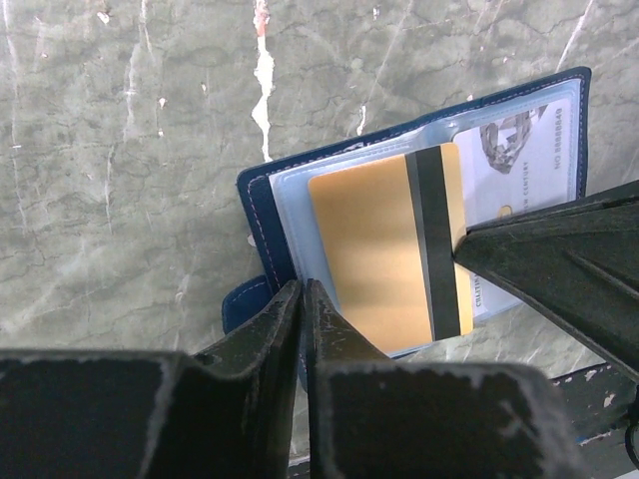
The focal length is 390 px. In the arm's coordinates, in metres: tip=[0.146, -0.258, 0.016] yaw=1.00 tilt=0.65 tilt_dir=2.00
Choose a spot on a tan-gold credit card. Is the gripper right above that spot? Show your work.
Tan-gold credit card: at (369, 250)
Going straight down, the gripper lands at: (312, 281)
Gap right in the image ≈ 0.019 m
Gap up in the image ≈ 0.015 m
Image right, in the arm's axes = (cos(yaw), sin(yaw)) = (cos(1.00), sin(1.00)) = (0.540, 0.841)
Image up, in the arm's axes = (-sin(yaw), cos(yaw)) = (-0.841, 0.540)
Move = gap right × image right + gap up × image up = 0.019 × (0.540, 0.841) + 0.015 × (-0.841, 0.540) = (-0.002, 0.024) m
Target = tip + move = (0.146, -0.258) + (-0.002, 0.024) = (0.144, -0.234) m
Distance to move = √((-0.002)² + 0.024²) = 0.024 m
Lined up (within 0.02 m)? 0.024 ≥ 0.02, so no
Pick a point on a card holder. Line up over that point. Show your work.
Card holder: at (257, 205)
Going straight down, the gripper lands at: (312, 281)
Gap right in the image ≈ -0.021 m
Gap up in the image ≈ 0.034 m
Image right, in the arm's axes = (cos(yaw), sin(yaw)) = (cos(1.00), sin(1.00)) = (0.540, 0.841)
Image up, in the arm's axes = (-sin(yaw), cos(yaw)) = (-0.841, 0.540)
Move = gap right × image right + gap up × image up = -0.021 × (0.540, 0.841) + 0.034 × (-0.841, 0.540) = (-0.040, 0.001) m
Target = tip + move = (0.146, -0.258) + (-0.040, 0.001) = (0.106, -0.257) m
Distance to move = √((-0.040)² + 0.001²) = 0.040 m
Already lined up (within 0.02 m)? 0.040 ≥ 0.02, so no
